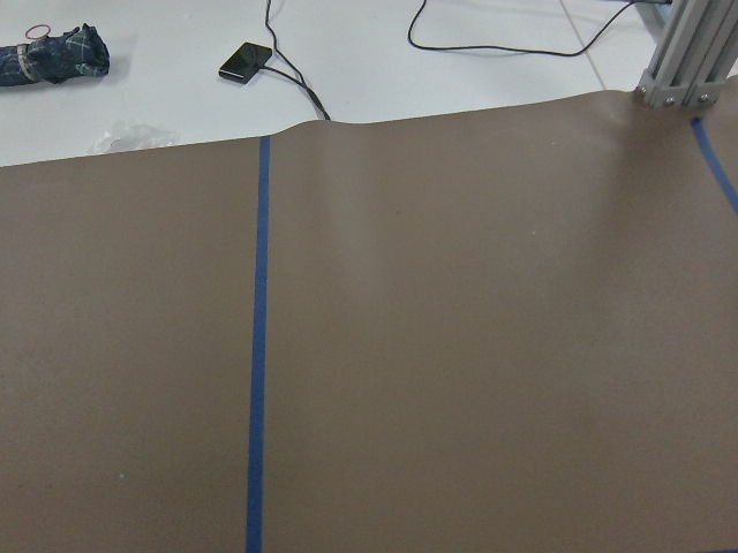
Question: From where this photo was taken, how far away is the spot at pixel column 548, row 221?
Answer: about 44.5 cm

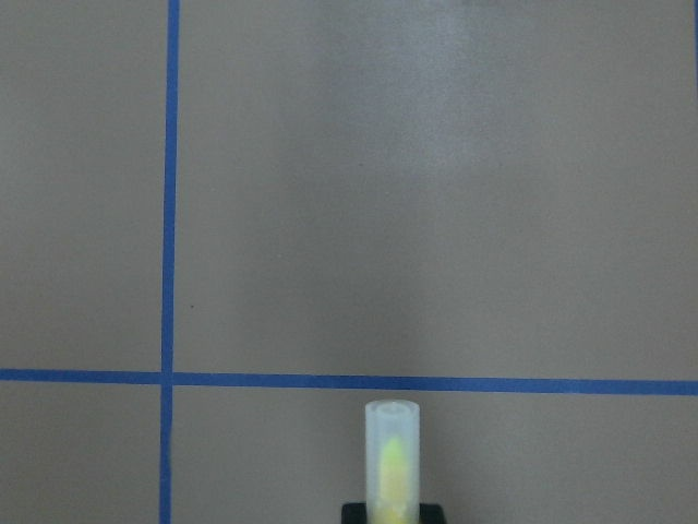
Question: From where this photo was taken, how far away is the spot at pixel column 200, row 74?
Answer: about 41.0 cm

